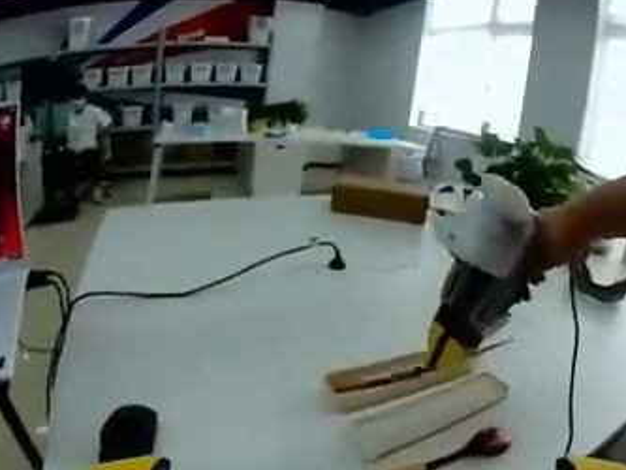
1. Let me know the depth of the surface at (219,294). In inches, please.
About 27.4 inches
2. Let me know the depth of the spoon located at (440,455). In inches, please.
About 14.5 inches
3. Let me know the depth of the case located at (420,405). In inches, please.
About 17.6 inches
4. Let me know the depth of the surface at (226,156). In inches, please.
About 205.2 inches
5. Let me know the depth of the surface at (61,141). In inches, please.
About 156.0 inches
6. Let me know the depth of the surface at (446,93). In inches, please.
About 164.5 inches
